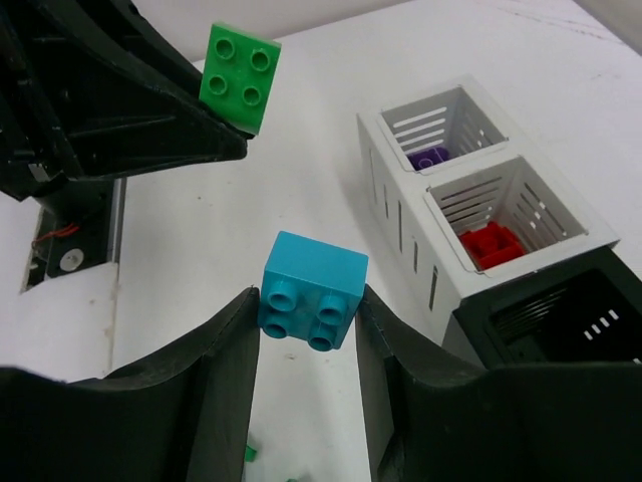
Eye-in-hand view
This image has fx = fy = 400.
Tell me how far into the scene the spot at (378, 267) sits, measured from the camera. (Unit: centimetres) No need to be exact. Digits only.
41
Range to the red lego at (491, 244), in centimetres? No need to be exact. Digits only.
30
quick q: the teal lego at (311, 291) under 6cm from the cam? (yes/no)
No.
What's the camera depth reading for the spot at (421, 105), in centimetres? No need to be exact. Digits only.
34
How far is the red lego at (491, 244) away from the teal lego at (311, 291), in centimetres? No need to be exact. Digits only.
23
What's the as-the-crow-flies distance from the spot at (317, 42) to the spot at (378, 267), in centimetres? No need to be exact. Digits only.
43
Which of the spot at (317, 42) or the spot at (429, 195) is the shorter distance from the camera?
spot at (429, 195)
